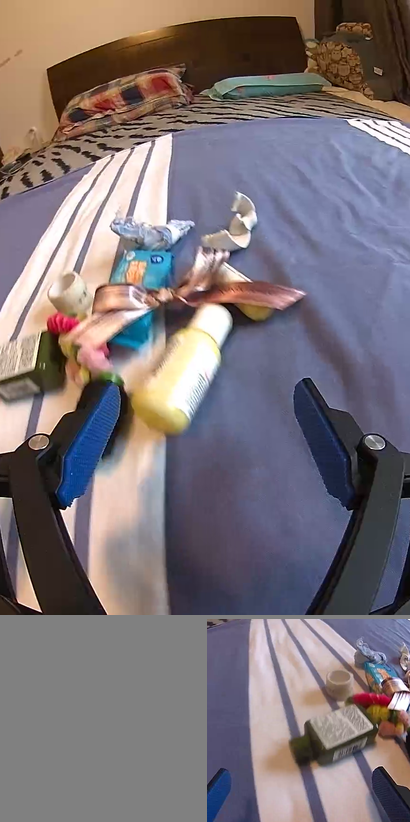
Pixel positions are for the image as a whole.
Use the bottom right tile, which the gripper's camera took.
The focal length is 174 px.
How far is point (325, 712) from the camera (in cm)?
18.8
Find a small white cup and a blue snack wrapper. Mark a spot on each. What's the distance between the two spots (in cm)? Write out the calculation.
Small white cup: pixel (339, 684), depth ≈ 18.4 cm
Blue snack wrapper: pixel (377, 676), depth ≈ 19.6 cm
Gap in the image plane ≈ 5.4 cm
Depth gap = 19.6 − 18.4 = 1.2 cm
Distance = √(gap in the image plane² + depth gap²) = √(5.4² + 1.2²) = 5.5 cm
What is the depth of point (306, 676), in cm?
23.6
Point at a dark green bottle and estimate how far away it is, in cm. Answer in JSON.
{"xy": [335, 735], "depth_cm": 13.7}
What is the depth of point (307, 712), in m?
0.189
